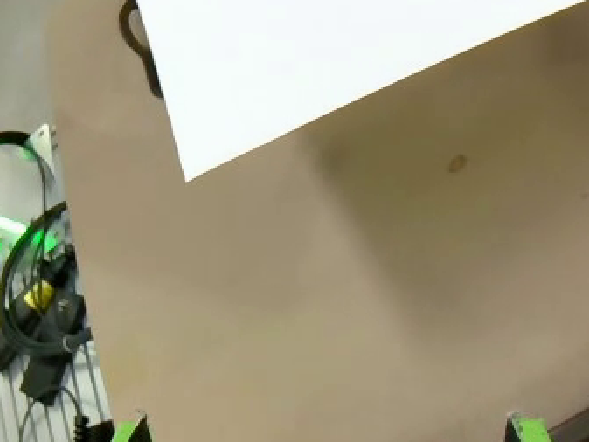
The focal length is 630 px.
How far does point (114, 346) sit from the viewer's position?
54.4 centimetres

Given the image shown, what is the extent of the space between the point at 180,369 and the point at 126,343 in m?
0.068

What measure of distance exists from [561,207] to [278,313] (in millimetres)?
224

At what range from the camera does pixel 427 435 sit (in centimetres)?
39.0

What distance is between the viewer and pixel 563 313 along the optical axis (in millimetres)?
379

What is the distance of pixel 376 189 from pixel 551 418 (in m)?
0.215

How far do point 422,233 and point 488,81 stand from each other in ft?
0.444

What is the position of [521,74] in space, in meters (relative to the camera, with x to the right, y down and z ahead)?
(0.175, -0.116, 0.460)

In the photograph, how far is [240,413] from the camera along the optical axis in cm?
46.0

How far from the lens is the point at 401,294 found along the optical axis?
438 mm

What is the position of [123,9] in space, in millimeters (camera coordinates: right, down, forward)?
(-201, -246, 690)

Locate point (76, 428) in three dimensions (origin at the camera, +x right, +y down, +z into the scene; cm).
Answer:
(-26.0, 24.2, 68.5)

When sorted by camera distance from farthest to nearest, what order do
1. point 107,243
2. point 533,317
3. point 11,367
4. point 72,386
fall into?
point 11,367 → point 72,386 → point 107,243 → point 533,317

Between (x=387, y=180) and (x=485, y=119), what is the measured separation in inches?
3.50

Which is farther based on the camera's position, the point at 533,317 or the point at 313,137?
the point at 313,137

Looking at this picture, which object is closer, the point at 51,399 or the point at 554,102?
the point at 554,102

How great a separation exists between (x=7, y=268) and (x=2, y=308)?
6.0 centimetres

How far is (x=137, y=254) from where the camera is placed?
0.574 m

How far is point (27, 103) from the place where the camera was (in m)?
2.496

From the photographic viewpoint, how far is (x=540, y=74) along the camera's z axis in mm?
453

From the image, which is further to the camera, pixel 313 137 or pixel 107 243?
pixel 107 243

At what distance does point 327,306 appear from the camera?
1.514ft

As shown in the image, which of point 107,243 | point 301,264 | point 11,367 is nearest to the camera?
point 301,264
